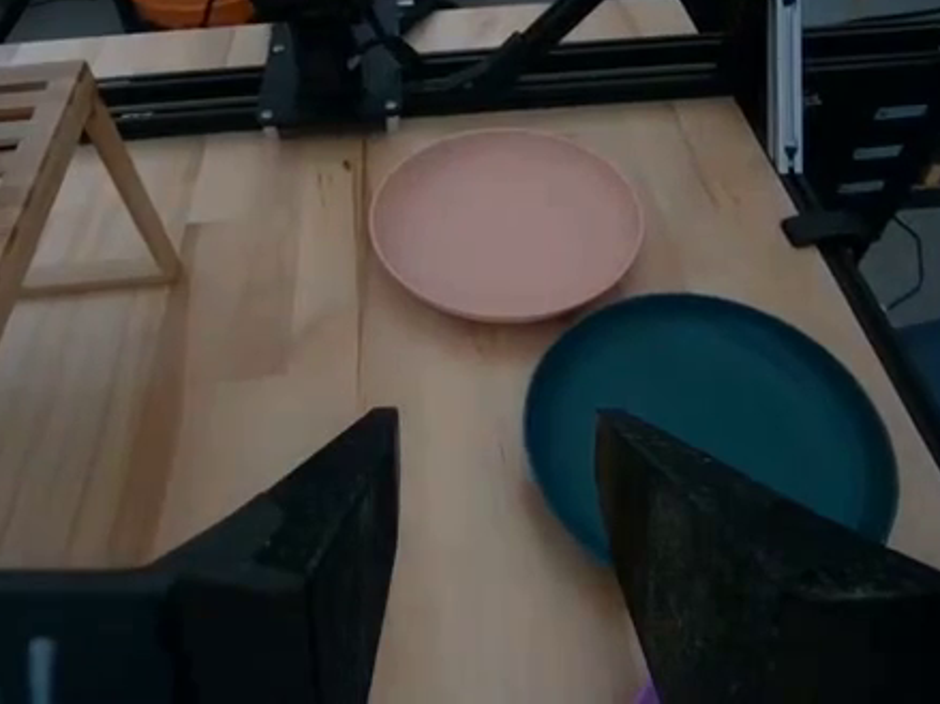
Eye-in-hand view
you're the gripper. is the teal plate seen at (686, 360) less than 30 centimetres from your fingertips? no
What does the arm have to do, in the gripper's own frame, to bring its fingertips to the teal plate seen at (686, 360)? right: 14.0 centimetres; down: 11.4 centimetres; forward: 30.7 centimetres
